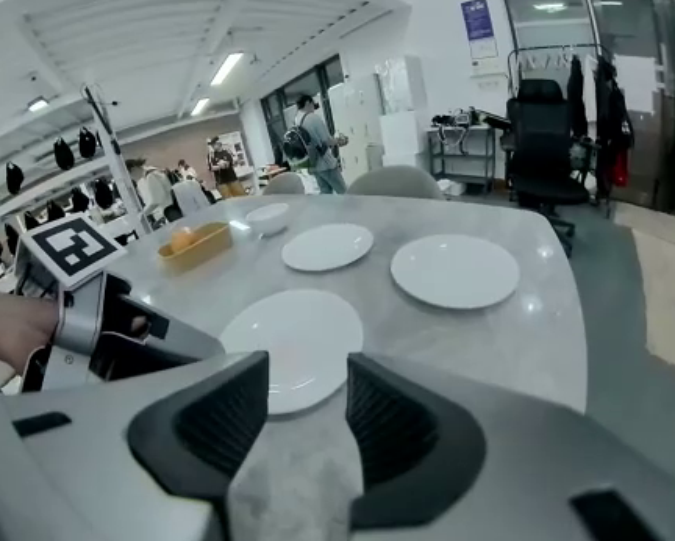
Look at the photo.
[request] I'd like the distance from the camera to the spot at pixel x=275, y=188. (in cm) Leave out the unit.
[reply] 86.9
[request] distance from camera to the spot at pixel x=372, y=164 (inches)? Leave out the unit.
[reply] 119.5
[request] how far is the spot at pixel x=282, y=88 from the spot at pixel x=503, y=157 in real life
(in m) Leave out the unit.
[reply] 3.989
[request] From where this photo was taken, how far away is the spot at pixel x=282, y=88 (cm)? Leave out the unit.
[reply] 364.9
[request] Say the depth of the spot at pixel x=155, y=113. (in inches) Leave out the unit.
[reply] 123.1
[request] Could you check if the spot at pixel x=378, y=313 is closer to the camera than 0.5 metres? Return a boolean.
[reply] true
